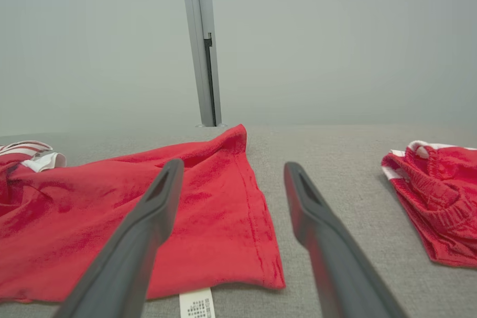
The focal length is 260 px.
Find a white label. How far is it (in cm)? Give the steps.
Pixel: (196, 301)
Edge pixels: (180, 314), (214, 309)
Size in pixels = sqrt((214 - 180)^2 + (314 - 309)^2) = 34 px
Physical size: about 2.5 cm
Distance = focal length * physical size / size in pixels = 260 * 2.5 / 34 = 19.1 cm
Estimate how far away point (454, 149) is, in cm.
28.0
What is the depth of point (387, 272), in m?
0.201
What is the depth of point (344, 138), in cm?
41.0
